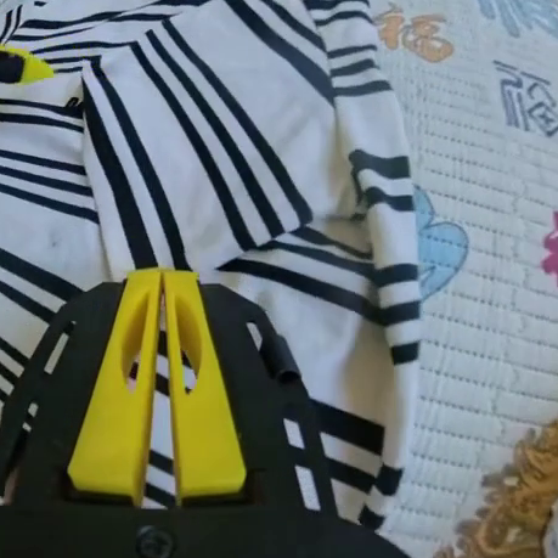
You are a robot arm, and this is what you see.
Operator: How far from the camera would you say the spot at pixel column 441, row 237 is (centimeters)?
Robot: 20.6 centimeters
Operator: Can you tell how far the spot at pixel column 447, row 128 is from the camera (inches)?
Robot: 8.9 inches
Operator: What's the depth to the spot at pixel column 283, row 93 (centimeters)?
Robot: 24.2 centimeters
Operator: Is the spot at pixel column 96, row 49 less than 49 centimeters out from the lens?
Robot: yes
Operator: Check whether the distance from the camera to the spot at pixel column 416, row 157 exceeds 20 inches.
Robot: no
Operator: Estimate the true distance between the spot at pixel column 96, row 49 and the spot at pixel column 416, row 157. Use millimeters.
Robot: 332 millimeters
